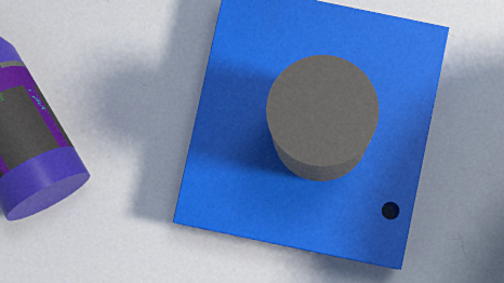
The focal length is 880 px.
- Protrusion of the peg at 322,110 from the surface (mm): 67
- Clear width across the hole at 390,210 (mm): 9
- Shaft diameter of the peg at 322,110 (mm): 46
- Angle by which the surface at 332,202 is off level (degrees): 0
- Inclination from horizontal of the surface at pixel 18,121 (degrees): 27
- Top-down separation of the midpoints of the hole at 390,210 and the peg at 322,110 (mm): 50
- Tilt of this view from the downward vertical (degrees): 9
